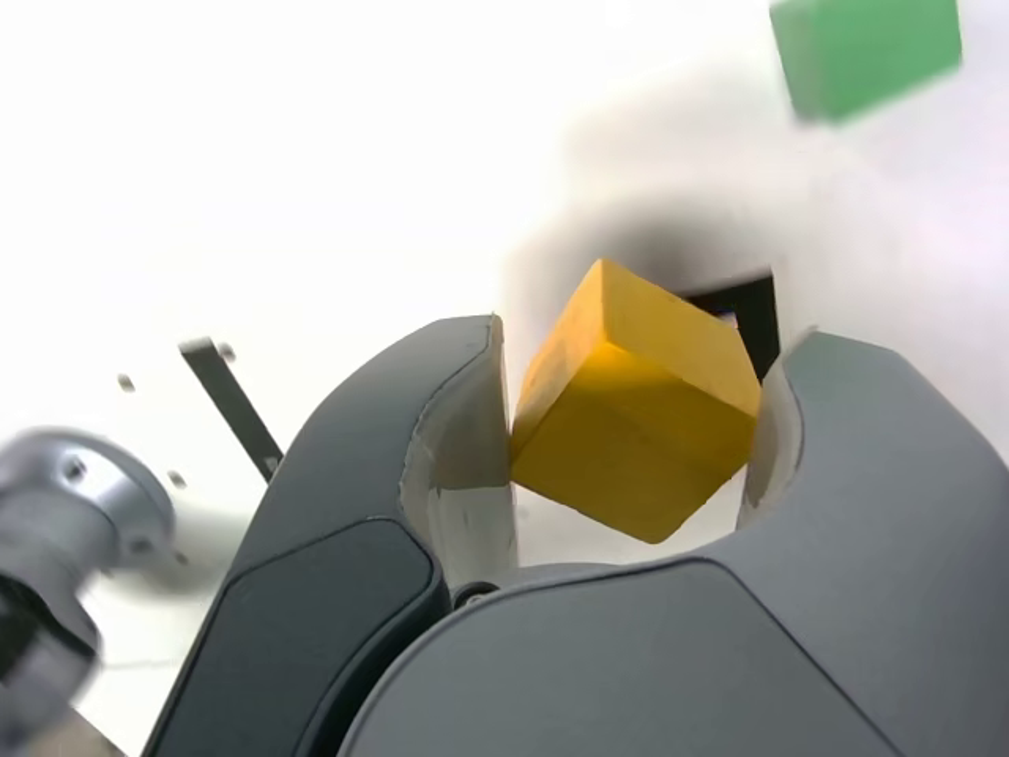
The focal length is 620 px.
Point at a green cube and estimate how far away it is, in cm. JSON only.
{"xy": [864, 49], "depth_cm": 19.3}
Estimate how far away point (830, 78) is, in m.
0.199
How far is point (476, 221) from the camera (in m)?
0.270
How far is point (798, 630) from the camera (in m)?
0.055
